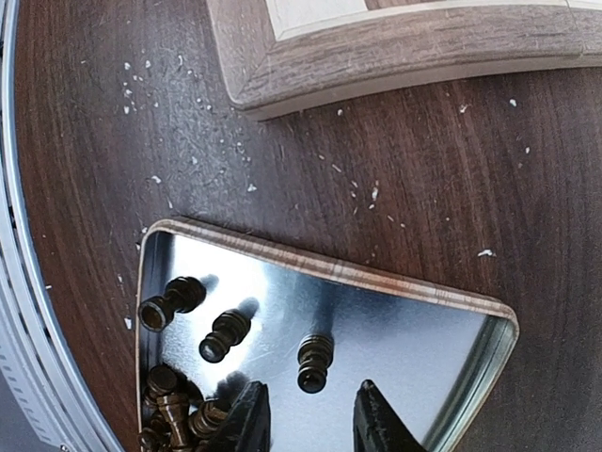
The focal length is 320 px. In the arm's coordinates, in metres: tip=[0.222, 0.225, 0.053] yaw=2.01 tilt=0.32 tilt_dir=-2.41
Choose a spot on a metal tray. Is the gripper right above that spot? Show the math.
Metal tray: at (434, 344)
Spot straight below the gripper: (317, 355)
Error right in the image ≈ 0.051 m
Error up in the image ≈ -0.004 m
Image right, in the arm's axes = (cos(yaw), sin(yaw)) = (cos(2.01), sin(2.01)) = (-0.425, 0.905)
Image up, in the arm's axes = (-sin(yaw), cos(yaw)) = (-0.905, -0.425)
Move = error right · image right + error up · image up = 0.051 · (-0.425, 0.905) + (-0.004) · (-0.905, -0.425) = (-0.018, 0.048) m
Goal = tip + move = (0.222, 0.225) + (-0.018, 0.048) = (0.204, 0.273) m
Distance to move = √((-0.018)² + 0.048²) = 0.051 m
Lined up (within 0.02 m)? 0.051 ≥ 0.02, so no
